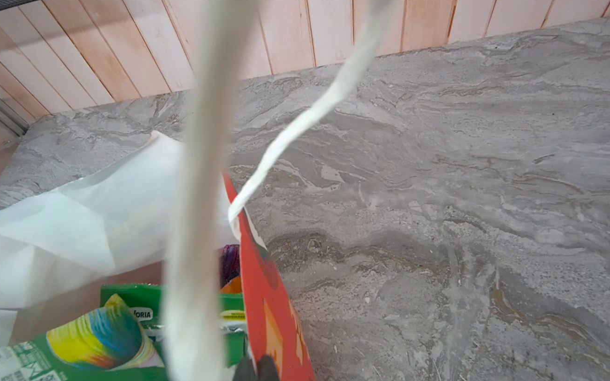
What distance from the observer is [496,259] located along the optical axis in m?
0.355

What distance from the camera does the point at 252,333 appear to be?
79 mm

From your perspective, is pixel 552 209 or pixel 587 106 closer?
pixel 552 209

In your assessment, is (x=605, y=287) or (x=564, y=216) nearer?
(x=605, y=287)

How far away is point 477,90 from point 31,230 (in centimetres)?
52.2

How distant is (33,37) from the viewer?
1.649 ft

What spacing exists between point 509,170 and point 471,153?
0.042 m

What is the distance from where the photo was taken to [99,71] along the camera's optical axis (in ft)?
1.834

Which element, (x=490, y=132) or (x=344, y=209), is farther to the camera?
(x=490, y=132)

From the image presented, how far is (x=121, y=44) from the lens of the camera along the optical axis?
1.703 feet

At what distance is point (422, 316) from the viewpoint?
13.12 inches

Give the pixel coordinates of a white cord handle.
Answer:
[197, 212]

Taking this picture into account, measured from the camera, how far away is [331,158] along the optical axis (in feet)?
1.476

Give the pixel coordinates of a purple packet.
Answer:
(229, 260)

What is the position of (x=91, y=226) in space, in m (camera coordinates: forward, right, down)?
(0.163, -0.125, 0.020)

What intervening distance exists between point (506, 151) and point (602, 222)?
106 mm

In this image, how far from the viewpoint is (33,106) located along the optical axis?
0.624 metres

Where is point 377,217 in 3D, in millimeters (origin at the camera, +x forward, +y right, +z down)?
(395, 83, 31)

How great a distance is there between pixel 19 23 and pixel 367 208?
65.9 centimetres
